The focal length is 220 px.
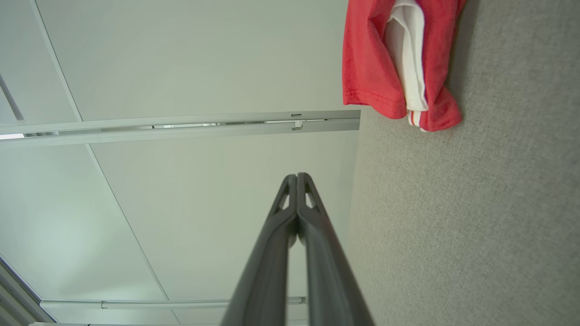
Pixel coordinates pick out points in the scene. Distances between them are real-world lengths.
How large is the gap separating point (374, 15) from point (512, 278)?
0.203 meters

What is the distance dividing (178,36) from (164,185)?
1.576ft

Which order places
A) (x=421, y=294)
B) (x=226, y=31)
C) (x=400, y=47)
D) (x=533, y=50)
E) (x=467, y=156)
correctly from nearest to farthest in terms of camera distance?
1. (x=533, y=50)
2. (x=467, y=156)
3. (x=400, y=47)
4. (x=421, y=294)
5. (x=226, y=31)

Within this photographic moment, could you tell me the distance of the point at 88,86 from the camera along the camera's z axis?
612 mm

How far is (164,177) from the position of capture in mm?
757

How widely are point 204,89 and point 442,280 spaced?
660 mm

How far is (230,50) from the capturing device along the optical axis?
0.591 meters

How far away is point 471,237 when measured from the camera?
15.0 cm

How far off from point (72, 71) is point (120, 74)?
0.136 meters

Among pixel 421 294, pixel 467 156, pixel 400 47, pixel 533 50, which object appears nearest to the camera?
pixel 533 50

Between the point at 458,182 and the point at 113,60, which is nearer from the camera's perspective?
the point at 458,182

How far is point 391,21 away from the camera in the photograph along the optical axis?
0.183 metres

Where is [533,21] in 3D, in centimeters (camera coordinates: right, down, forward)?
(12.4, -7.1, 10.5)

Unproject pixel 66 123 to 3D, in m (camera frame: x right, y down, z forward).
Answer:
(-0.686, -0.115, 0.652)

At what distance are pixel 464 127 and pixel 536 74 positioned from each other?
0.053m

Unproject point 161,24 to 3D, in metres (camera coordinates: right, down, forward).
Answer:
(-0.331, -0.351, 0.555)

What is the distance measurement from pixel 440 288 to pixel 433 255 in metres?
0.027

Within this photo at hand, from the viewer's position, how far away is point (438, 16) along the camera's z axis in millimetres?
157

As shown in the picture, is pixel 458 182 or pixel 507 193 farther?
pixel 458 182

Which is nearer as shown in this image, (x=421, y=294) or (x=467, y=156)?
(x=467, y=156)

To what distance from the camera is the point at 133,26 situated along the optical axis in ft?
1.813

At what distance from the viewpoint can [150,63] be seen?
1.951 feet

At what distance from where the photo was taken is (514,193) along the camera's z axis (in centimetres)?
12.2
